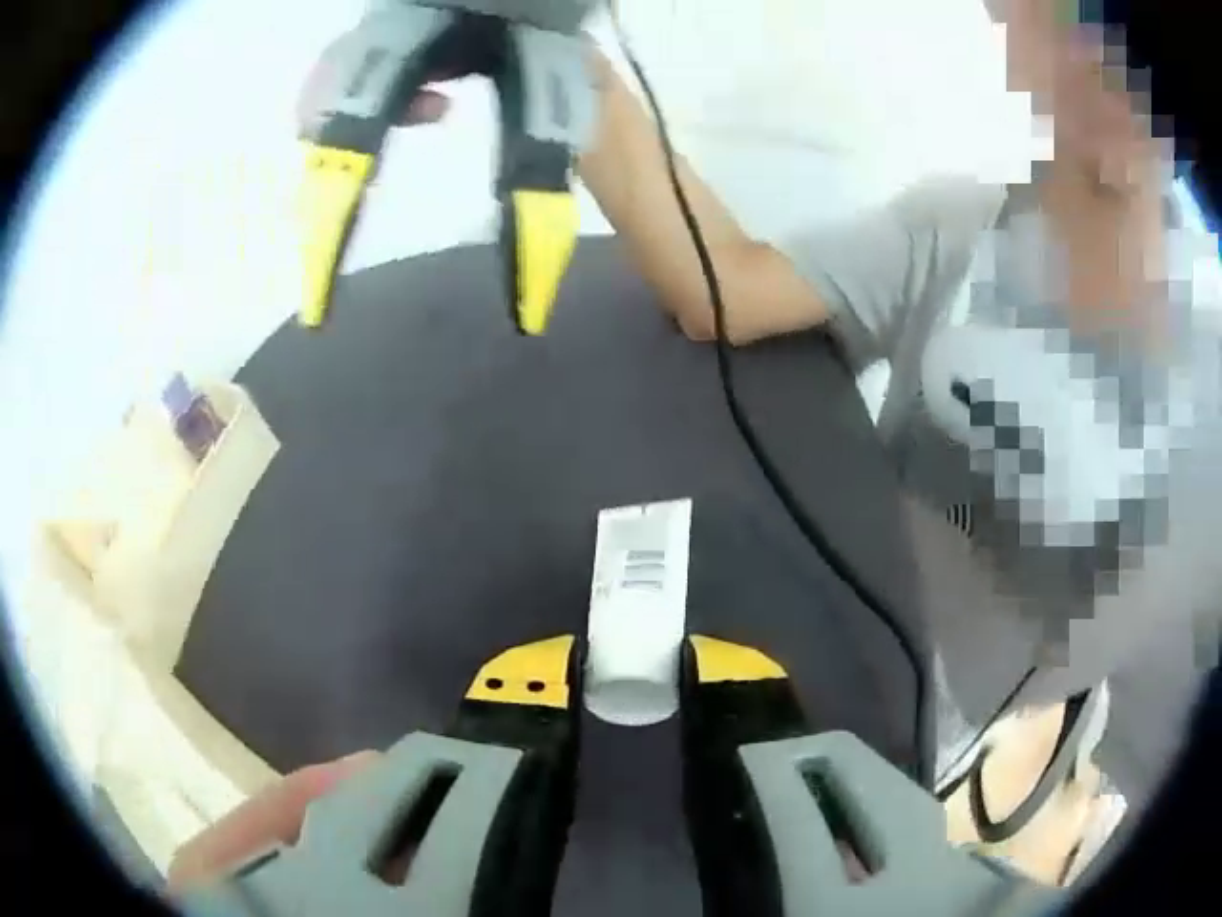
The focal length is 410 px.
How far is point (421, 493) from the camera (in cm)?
21.4
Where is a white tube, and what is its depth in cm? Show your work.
Location: (638, 591)
Endpoints: (591, 608), (685, 615)
Size in the image = √((685 − 591)² + (615 − 608)²) = 94 px
Real size ≈ 2.9 cm
Distance from the camera = focal length × real size / size in the image = 410 × 2.9 / 94 = 12.6 cm
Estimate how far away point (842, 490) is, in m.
0.204
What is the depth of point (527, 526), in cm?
19.9
